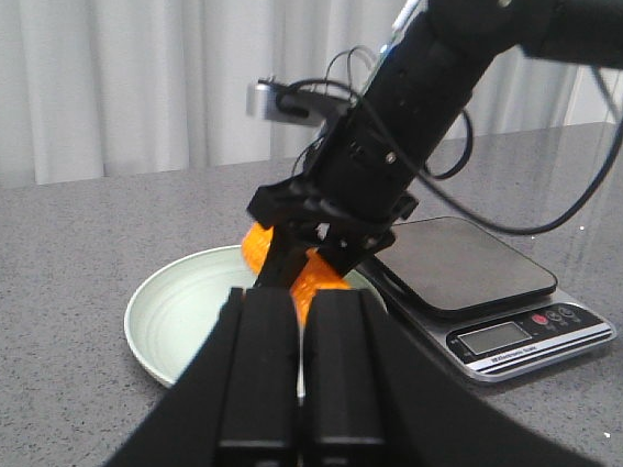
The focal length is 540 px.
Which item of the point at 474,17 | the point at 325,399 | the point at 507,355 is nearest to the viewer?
the point at 325,399

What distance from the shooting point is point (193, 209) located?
2.094 feet

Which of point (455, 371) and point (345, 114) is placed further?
point (455, 371)

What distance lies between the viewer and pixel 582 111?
3.624 feet

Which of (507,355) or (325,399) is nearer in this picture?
(325,399)

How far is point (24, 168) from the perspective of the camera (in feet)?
2.27

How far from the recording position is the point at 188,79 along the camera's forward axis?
719mm

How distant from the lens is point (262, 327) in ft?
0.33

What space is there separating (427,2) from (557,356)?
267mm

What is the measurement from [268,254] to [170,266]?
13.2 centimetres

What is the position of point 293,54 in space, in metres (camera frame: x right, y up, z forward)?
(-0.026, 0.263, 0.778)

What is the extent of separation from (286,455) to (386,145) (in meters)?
0.27

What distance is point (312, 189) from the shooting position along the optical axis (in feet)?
1.16

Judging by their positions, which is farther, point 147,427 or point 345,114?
point 345,114

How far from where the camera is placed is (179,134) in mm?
737

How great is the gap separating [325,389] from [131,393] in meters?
0.32

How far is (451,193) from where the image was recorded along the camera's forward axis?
0.72 meters

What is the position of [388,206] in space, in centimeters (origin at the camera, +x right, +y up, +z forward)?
(5.1, 1.8, 35.5)

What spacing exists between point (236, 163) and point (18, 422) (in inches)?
20.29

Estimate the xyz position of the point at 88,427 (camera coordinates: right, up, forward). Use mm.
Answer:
(-138, -120, 342)

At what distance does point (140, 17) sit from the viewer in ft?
2.16

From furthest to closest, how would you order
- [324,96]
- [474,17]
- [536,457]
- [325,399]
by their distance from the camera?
[324,96], [474,17], [325,399], [536,457]

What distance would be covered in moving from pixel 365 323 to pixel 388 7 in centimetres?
76.4
